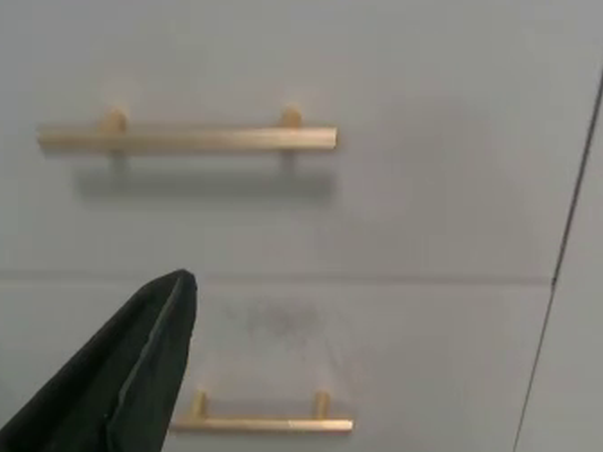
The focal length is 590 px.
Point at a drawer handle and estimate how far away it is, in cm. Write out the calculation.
Location: (115, 139)
Endpoints: (38, 132), (336, 129)
Size in pixels = sqrt((336 - 38)**2 + (132 - 129)**2) = 298 px
Real size ~ 13.7 cm
Distance from the camera = focal length * real size / size in pixels = 590 * 13.7 / 298 = 27.1 cm
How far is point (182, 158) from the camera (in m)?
0.305
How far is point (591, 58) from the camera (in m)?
0.269
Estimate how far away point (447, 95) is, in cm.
28.1
